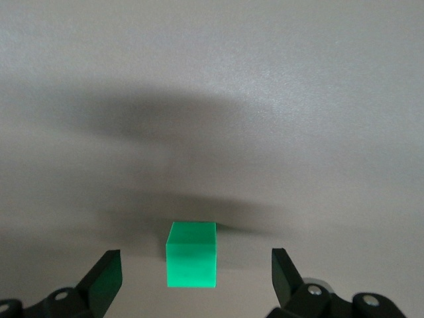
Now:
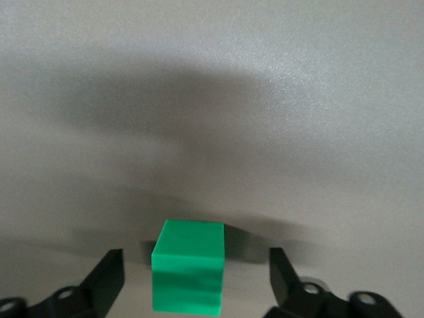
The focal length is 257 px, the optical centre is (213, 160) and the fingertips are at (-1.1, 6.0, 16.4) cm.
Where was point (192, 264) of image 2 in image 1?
[194, 247]
